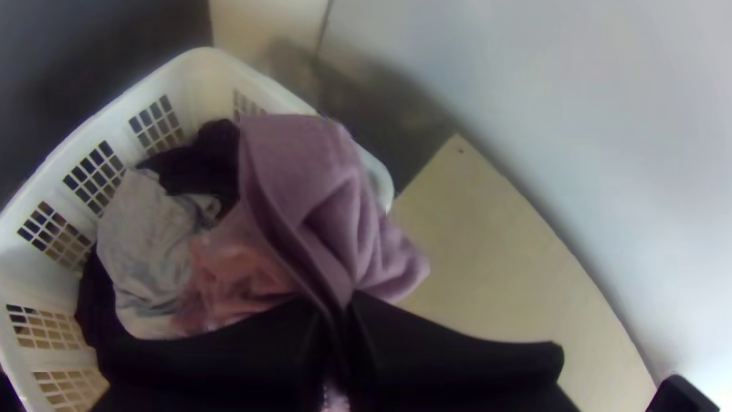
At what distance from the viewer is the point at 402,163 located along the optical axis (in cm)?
76.7

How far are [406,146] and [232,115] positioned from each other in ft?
1.300

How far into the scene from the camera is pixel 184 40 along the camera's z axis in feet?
2.923

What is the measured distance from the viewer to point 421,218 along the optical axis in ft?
1.259

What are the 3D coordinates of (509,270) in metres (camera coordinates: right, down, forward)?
(0.196, 0.085, 0.389)

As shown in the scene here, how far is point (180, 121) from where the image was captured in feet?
1.542

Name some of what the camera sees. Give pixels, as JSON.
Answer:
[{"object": "mauve garment", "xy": [310, 163]}, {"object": "white basket", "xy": [15, 247]}]

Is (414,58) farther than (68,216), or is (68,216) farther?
(414,58)

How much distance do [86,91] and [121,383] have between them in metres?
1.122

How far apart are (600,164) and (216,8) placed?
1.170 m

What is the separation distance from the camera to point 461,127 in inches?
23.07

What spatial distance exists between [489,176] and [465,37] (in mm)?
238

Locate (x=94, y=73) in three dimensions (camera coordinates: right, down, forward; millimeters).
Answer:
(-837, -434, 647)

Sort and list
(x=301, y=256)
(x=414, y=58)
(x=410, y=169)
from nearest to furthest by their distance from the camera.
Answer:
(x=301, y=256)
(x=414, y=58)
(x=410, y=169)

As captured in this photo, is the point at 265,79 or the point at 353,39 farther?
the point at 353,39

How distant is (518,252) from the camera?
0.407 metres

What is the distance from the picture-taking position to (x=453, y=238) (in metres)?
0.385

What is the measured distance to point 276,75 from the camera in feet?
2.877
